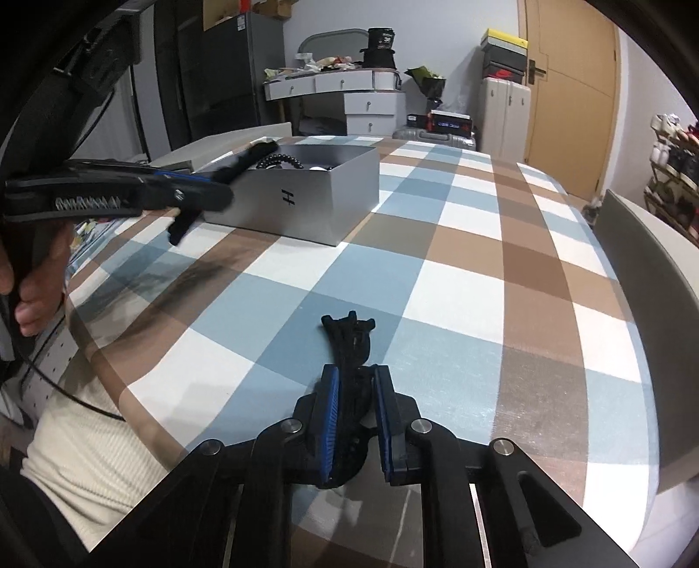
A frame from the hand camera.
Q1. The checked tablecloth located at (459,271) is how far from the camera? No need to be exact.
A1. 0.19 m

